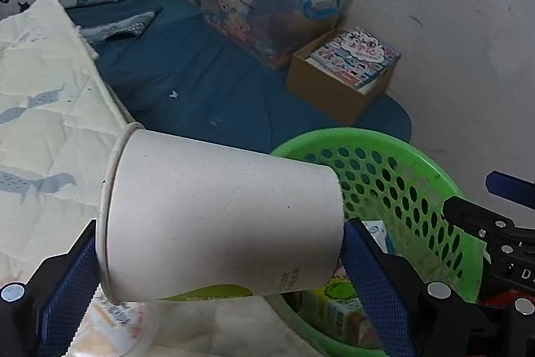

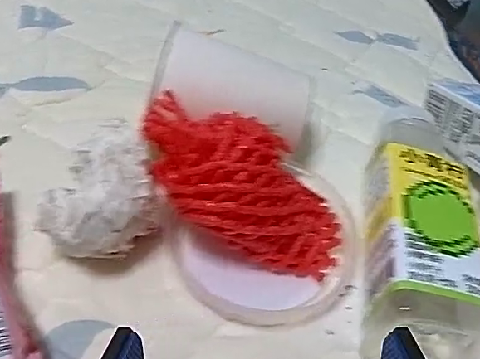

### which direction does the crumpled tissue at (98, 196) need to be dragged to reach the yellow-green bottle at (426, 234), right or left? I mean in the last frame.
Right.

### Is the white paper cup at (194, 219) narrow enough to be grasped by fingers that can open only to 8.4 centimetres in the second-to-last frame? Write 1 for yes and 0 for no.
1

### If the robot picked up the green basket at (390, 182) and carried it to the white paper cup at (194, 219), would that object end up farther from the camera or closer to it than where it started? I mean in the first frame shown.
Closer.

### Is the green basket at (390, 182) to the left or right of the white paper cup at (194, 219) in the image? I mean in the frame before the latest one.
Right.

